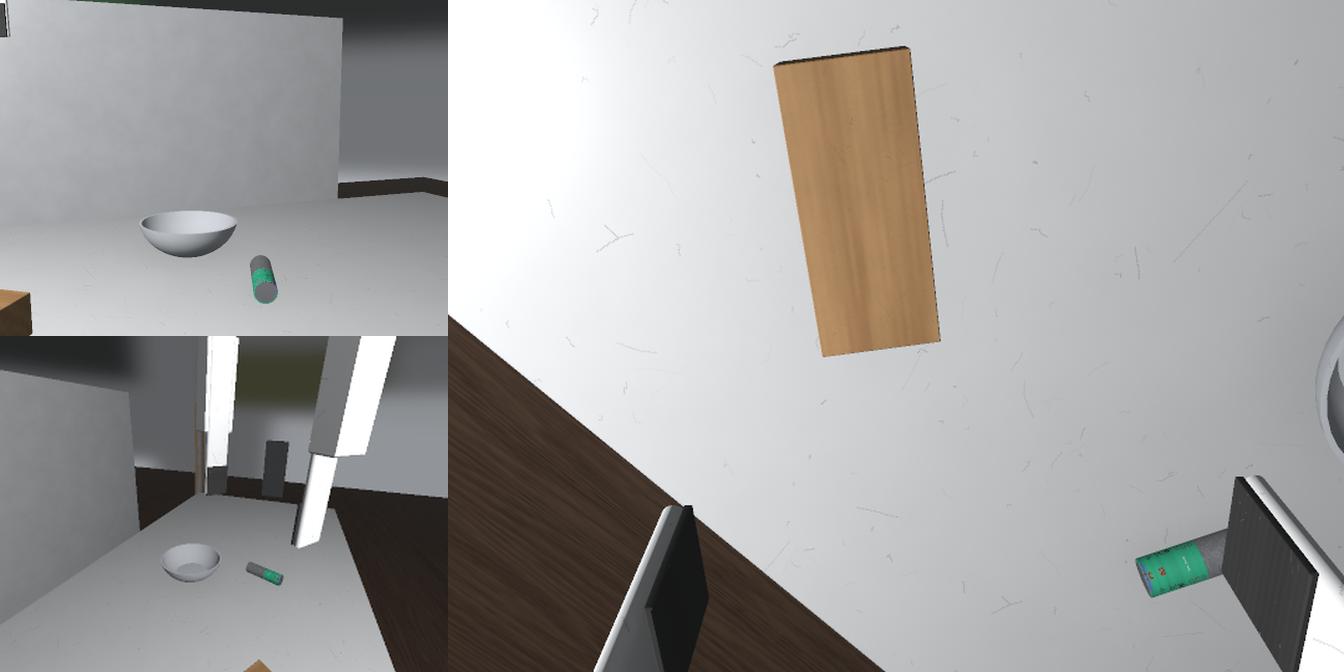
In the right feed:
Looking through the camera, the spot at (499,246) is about 33.1 cm away.
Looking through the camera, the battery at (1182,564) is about 39.7 cm away.
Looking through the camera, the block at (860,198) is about 29.9 cm away.
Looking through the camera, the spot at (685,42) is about 30.4 cm away.
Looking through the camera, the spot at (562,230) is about 33.0 cm away.
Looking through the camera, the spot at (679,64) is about 30.7 cm away.
